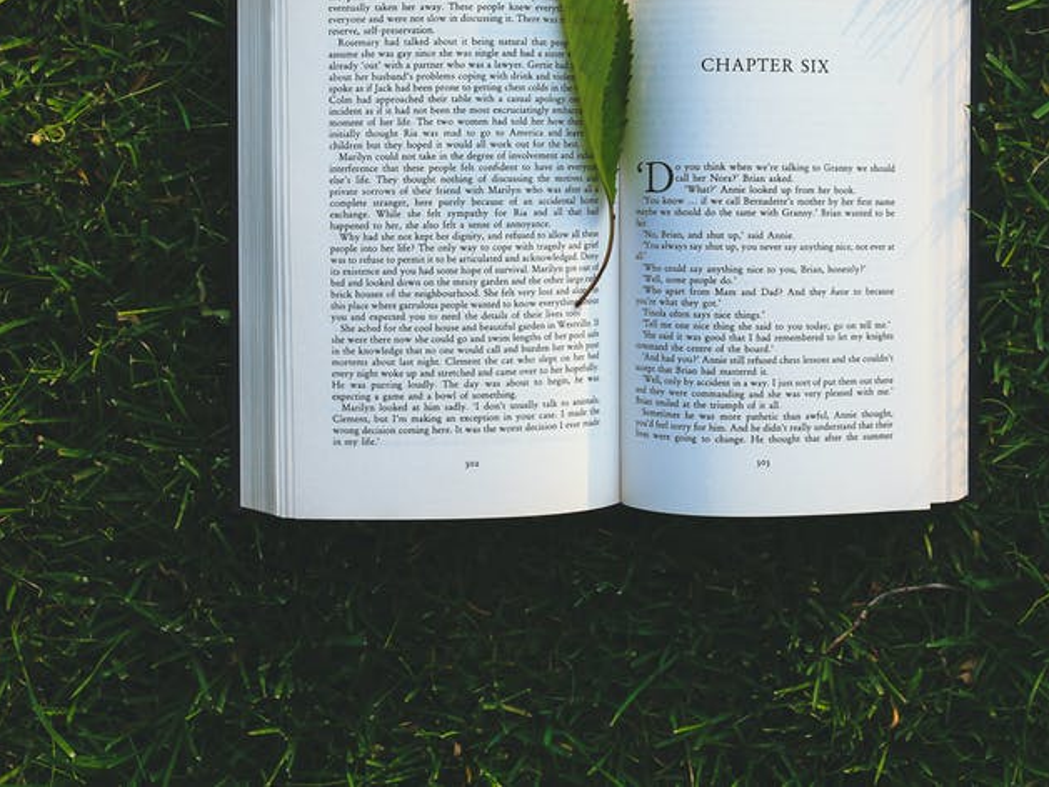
the leaf stem depth estimate: 0.580 metres
the open book at 507,235 depth (from camera): 0.576 metres
straight-line distance the leaf stem at 604,255 to the open book at 507,235: 0.035 metres
